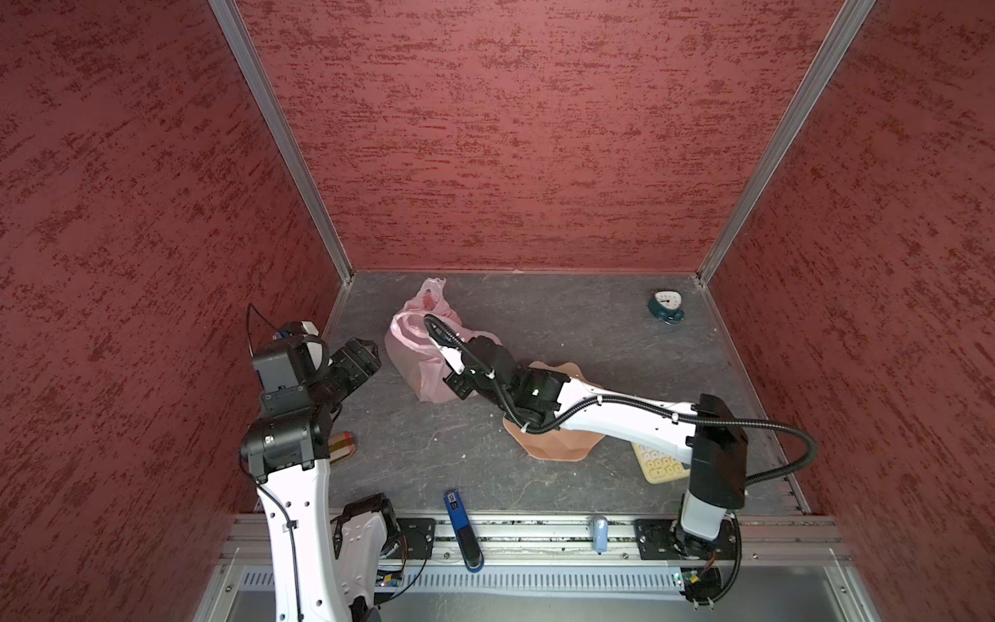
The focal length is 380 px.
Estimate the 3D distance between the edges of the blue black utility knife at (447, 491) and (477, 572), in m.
0.157
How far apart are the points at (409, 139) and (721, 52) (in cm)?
71.0
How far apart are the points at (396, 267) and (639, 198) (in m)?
0.798
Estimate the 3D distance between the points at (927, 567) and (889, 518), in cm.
7.5
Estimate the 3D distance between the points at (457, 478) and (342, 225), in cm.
79.7
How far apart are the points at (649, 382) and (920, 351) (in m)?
0.502
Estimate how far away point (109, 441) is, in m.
0.529
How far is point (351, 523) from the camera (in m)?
0.626
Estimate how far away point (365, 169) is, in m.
0.989
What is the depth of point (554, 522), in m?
0.790
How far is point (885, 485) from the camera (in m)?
0.676
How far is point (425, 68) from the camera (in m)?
0.794
